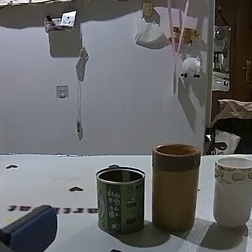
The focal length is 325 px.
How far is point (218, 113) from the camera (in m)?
1.492
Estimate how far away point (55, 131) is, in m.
1.410
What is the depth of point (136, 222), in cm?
45.6
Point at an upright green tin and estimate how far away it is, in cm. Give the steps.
Pixel: (121, 200)
Edge pixels: (97, 199), (144, 199)
Apparent size = 144 - 97 = 47 px
Physical size ≈ 6.7 cm
Depth = focal length * physical size / apparent size = 325 * 6.7 / 47 = 46.3 cm
